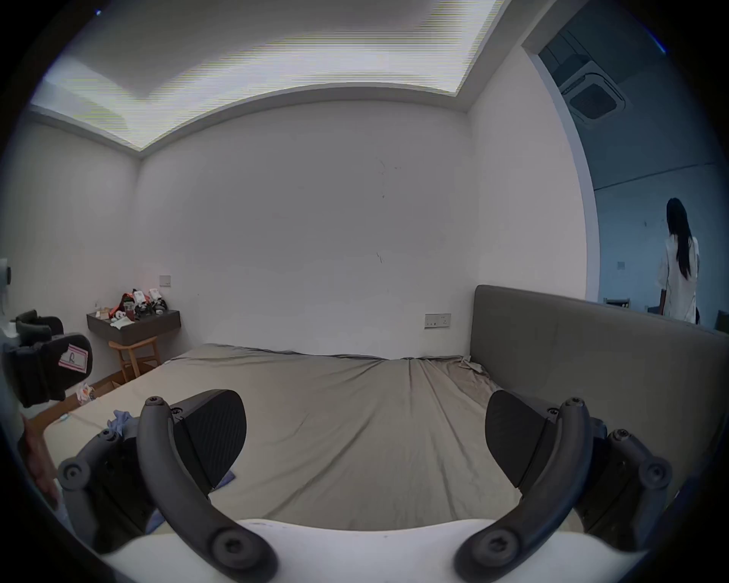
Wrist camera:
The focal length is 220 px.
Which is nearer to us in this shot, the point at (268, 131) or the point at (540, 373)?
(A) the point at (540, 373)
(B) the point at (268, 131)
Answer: (A)
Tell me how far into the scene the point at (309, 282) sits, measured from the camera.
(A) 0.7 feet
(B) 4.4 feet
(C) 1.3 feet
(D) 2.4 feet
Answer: (B)
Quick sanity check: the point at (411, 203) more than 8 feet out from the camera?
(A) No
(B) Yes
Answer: (A)
